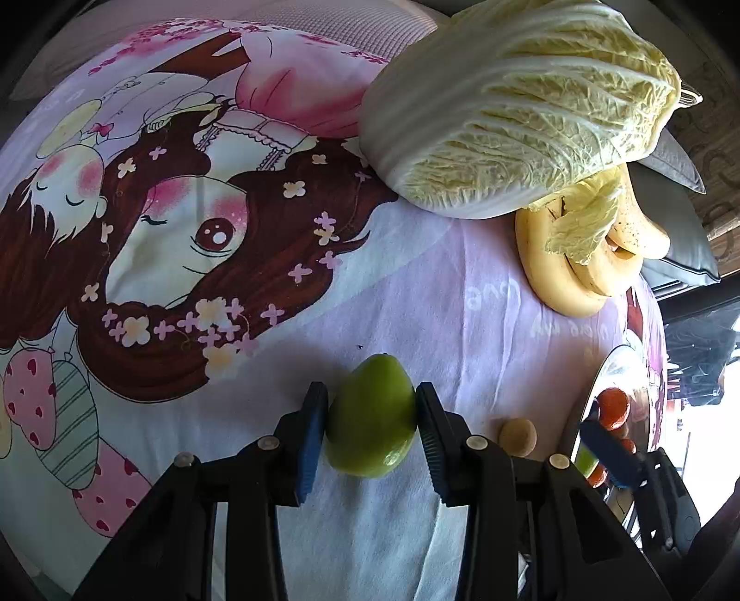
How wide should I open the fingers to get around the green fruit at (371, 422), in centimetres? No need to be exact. About 3 centimetres, judging by the image.
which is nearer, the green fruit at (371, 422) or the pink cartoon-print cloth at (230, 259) The green fruit, I think.
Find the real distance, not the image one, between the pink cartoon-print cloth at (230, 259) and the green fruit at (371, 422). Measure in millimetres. approx 97 millimetres
